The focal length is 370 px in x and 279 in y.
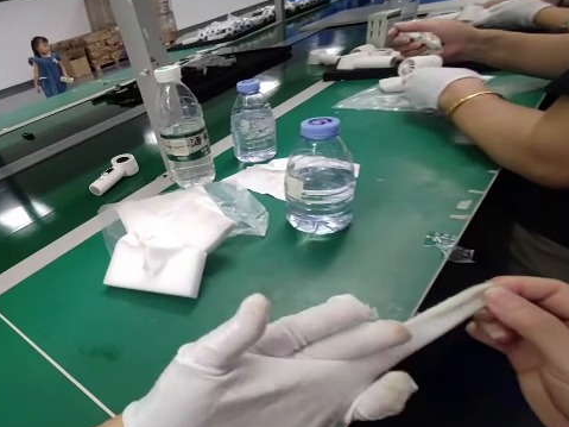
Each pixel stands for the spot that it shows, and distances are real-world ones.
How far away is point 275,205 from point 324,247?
99 mm

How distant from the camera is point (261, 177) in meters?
0.596

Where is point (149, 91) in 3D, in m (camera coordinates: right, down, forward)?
(-0.173, -0.226, 0.493)

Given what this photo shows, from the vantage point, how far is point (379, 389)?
23.6 centimetres

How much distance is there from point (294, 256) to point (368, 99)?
1.924ft

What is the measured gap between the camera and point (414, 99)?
28.43 inches

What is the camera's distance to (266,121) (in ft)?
2.007

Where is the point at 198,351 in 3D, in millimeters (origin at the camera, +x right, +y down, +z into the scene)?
(-42, 95, 198)

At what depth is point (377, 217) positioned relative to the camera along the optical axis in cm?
50.9

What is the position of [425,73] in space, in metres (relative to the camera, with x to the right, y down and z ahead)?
(0.194, -0.283, 0.706)

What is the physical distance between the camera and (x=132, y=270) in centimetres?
36.7

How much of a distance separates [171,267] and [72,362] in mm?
148

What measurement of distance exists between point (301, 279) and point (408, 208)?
18.0 centimetres

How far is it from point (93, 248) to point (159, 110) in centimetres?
26.6

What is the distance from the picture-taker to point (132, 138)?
3.365 feet

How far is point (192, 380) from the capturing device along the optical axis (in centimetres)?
19.3

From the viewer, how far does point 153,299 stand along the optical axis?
374 mm
